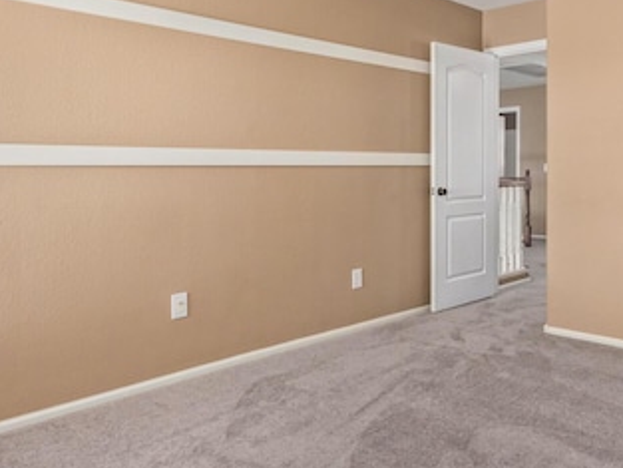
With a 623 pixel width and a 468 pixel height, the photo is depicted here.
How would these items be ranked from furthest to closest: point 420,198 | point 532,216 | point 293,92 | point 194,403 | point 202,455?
point 532,216, point 420,198, point 293,92, point 194,403, point 202,455

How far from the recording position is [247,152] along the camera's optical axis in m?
3.42

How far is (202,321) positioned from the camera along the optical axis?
335cm

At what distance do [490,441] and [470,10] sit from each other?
139 inches

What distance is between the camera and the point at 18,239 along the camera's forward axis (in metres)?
2.81

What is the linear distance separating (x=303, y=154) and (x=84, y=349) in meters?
1.55

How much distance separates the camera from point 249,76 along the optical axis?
338cm

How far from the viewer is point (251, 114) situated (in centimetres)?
341

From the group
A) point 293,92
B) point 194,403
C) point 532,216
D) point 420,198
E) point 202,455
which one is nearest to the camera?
point 202,455

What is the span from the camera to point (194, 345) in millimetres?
3340

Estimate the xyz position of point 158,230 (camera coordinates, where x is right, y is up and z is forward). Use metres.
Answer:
(-0.75, 0.04, 3.17)

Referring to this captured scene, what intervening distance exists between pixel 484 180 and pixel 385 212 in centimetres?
101

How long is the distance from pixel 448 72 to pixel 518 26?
0.81 metres

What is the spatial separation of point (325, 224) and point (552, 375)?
1.67 m

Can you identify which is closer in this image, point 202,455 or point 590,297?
point 202,455

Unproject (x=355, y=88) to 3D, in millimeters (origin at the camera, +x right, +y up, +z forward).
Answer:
(310, 994, 3848)

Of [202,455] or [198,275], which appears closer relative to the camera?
[202,455]

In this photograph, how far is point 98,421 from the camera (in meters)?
2.86

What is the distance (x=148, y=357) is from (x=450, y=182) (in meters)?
2.38

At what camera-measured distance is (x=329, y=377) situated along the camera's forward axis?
317cm

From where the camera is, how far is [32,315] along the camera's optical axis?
2.87 m

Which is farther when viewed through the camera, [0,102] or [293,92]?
[293,92]

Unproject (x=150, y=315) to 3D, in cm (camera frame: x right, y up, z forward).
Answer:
(-77, -39, 319)
